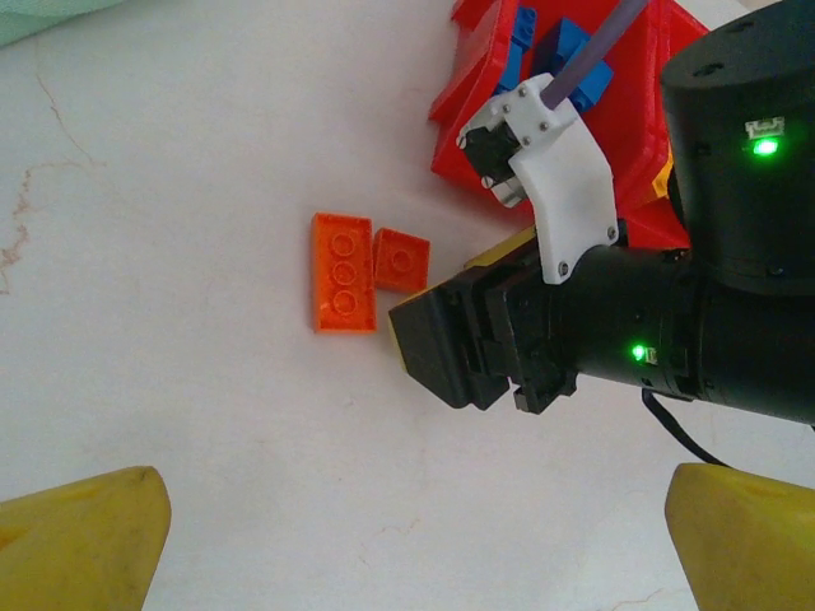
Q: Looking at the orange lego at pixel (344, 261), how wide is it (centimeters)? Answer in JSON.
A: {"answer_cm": 3.2}
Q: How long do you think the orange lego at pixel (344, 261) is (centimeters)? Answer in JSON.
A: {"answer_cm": 6.4}
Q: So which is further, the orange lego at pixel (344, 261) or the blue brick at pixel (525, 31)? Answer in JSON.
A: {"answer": "blue brick"}
